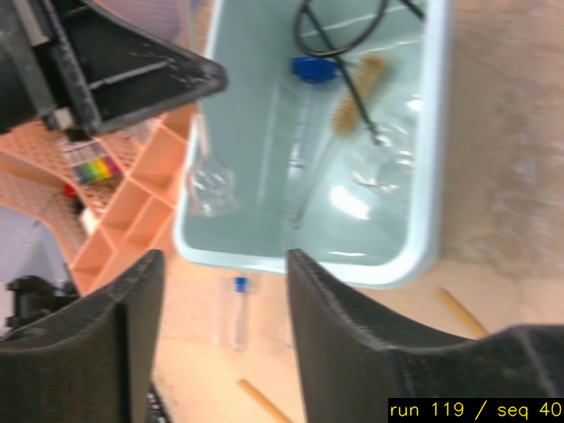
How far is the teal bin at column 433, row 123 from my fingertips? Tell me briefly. Close to 17.2 cm.
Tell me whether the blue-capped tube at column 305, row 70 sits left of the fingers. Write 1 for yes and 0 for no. 0
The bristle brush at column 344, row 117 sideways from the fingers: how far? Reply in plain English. 12.8 cm right to line up with the bristle brush at column 344, row 117.
